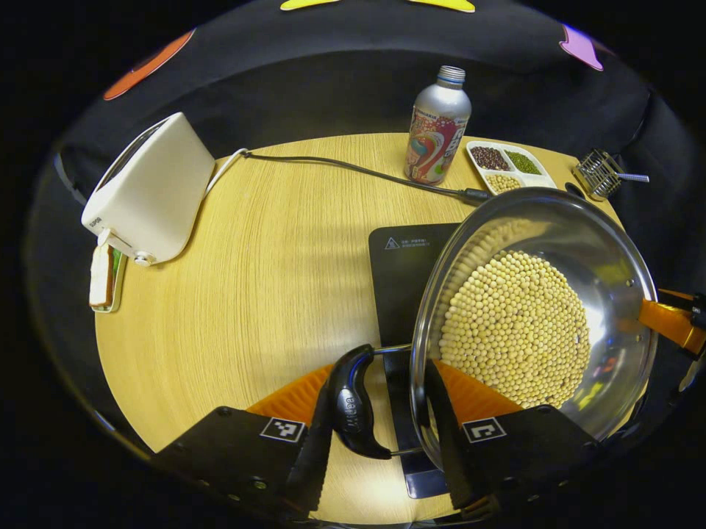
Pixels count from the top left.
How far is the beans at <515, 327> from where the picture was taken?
around 150 millimetres
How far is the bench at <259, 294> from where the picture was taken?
around 239 millimetres
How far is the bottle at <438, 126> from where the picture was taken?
around 187 millimetres
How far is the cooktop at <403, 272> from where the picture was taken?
around 184 millimetres
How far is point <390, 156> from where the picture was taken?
around 306 millimetres
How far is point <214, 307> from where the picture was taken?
around 237 millimetres
